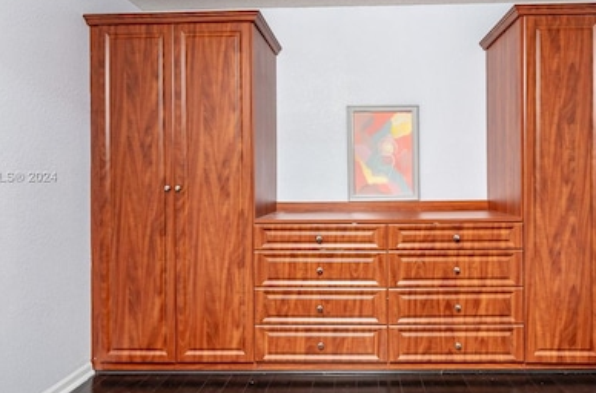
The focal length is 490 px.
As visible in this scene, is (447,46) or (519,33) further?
(447,46)

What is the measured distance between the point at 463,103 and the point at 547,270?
131 cm

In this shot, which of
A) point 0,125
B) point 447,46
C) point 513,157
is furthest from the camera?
point 447,46

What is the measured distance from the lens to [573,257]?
8.74ft

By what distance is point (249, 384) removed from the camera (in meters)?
2.86

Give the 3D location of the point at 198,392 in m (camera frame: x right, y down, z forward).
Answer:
(-0.52, 1.06, 2.80)

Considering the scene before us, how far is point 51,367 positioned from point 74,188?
95 cm

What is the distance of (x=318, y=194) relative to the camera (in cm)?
356

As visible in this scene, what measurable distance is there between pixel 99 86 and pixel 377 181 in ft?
6.09

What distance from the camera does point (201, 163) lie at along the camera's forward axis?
2935 mm

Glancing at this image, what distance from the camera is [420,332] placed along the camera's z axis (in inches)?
111

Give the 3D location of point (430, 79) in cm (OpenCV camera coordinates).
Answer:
(95, -84, 341)

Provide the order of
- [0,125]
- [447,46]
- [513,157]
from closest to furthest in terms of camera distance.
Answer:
1. [0,125]
2. [513,157]
3. [447,46]

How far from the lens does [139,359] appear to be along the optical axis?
9.91 ft

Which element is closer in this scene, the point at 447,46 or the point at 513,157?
the point at 513,157

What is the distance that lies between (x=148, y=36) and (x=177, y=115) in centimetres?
49

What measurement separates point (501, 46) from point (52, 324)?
3029 millimetres

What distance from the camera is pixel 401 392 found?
264 centimetres

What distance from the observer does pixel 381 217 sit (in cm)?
299

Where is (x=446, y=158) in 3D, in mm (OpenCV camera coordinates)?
(1063, -269, 3422)

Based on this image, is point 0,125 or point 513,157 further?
point 513,157

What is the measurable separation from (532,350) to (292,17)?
268 cm

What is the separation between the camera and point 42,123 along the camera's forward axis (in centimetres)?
266
